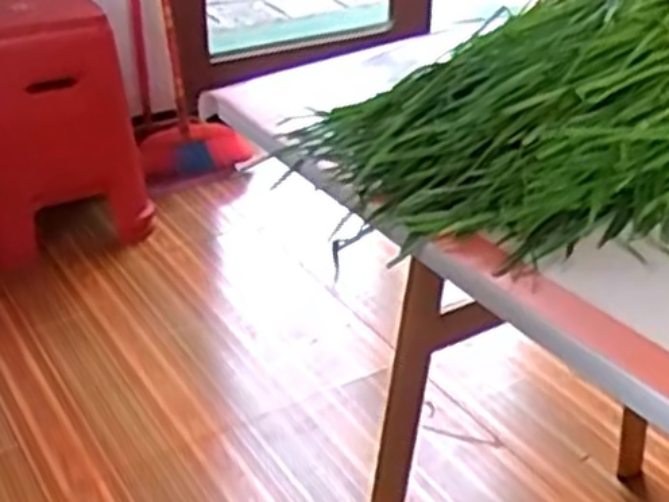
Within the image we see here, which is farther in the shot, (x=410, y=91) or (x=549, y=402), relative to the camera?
(x=549, y=402)

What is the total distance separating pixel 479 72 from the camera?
0.675 metres

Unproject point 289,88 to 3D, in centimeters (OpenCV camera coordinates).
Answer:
(-4.2, -15.2, 87.5)

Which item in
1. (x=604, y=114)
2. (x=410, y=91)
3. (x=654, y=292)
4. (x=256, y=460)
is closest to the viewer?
(x=654, y=292)

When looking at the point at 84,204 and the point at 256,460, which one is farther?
the point at 84,204

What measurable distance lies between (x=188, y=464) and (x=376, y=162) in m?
0.878

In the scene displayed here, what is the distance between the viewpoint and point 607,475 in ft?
4.704

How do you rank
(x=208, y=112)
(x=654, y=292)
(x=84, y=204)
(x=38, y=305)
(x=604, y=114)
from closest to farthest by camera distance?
(x=654, y=292), (x=604, y=114), (x=208, y=112), (x=38, y=305), (x=84, y=204)

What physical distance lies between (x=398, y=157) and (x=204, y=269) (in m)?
1.294

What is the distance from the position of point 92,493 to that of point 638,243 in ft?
3.335

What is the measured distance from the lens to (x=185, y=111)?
2232 millimetres

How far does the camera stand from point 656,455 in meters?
1.411

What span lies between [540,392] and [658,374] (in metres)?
1.128

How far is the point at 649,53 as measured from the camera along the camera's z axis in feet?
2.169

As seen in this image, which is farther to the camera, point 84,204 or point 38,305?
point 84,204

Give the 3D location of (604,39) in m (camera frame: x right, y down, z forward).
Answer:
(0.194, -0.151, 0.667)

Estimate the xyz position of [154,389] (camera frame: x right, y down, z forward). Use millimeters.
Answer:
(-314, 241, 1649)

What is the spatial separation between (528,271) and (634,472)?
0.957 m

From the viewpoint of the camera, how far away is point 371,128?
28.31 inches

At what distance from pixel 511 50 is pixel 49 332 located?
118.7cm

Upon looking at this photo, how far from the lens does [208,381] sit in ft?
5.494

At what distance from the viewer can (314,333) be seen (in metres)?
1.762

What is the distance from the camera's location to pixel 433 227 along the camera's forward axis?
0.616 m
